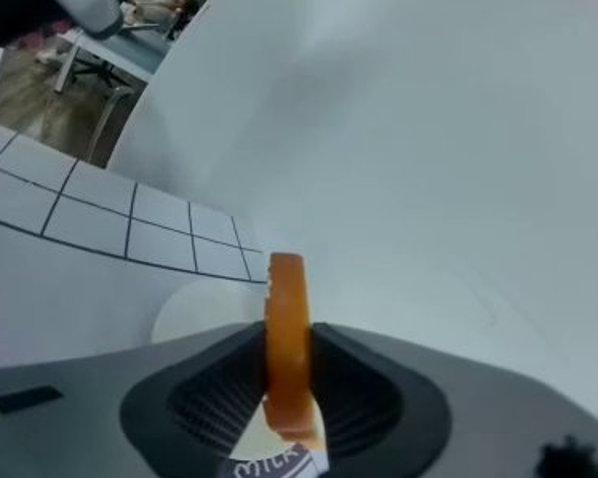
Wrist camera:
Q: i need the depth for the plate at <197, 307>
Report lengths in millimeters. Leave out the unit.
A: 203
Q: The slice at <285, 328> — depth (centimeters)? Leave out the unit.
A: 11
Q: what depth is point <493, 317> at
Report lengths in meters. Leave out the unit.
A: 0.17
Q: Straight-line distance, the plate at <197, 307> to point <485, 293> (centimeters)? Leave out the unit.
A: 24
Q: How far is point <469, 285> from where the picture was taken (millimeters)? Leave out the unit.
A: 182
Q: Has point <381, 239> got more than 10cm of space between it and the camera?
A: yes
